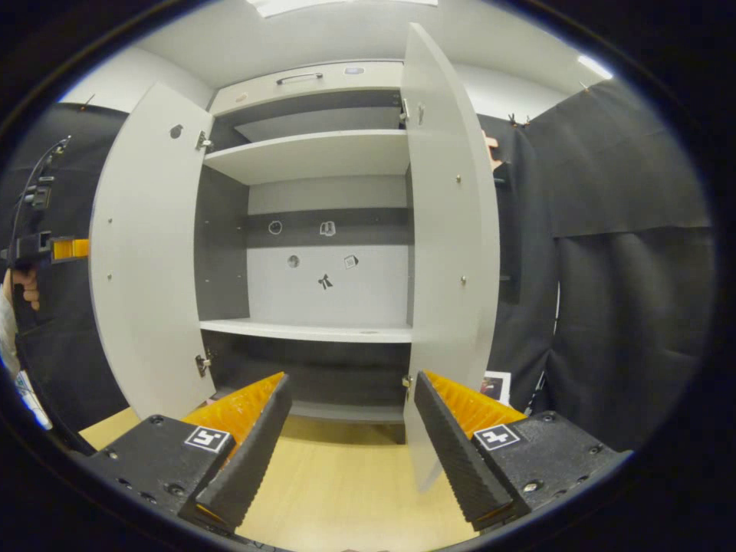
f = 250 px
Input: Depth to the surface at (x=240, y=116), please.
(A) 94.9 centimeters
(B) 65.7 centimeters
(C) 45.5 centimeters
(D) 31.5 centimeters
Output: C
Input: Which is nearest the camera out of the surface at (x=269, y=279) and the surface at (x=366, y=123)?
(A) the surface at (x=366, y=123)
(B) the surface at (x=269, y=279)
Output: A
Input: Which one is more in the foreground, the surface at (x=170, y=328) or the tall grey double-door shoe cabinet at (x=317, y=222)?
(A) the surface at (x=170, y=328)
(B) the tall grey double-door shoe cabinet at (x=317, y=222)
Output: A
Input: How far back from the lens is the surface at (x=343, y=323)?
(A) 127.7 centimeters
(B) 70.5 centimeters
(C) 231.2 centimeters
(D) 418.5 centimeters
Output: B
Input: Where along the depth axis is the surface at (x=543, y=323), counting from the camera?
(A) 63.0 centimeters
(B) 91.6 centimeters
(C) 29.8 centimeters
(D) 43.4 centimeters
Output: B
Input: For this image, determine the depth of the surface at (x=348, y=245).
(A) 68.2 centimeters
(B) 145.2 centimeters
Output: A
Input: Using depth, how far is the surface at (x=269, y=279) from the tall grey double-door shoe cabinet at (x=317, y=222)?
(A) 24.4 centimeters
(B) 15.0 centimeters
(C) 39.7 centimeters
(D) 9.2 centimeters
Output: A
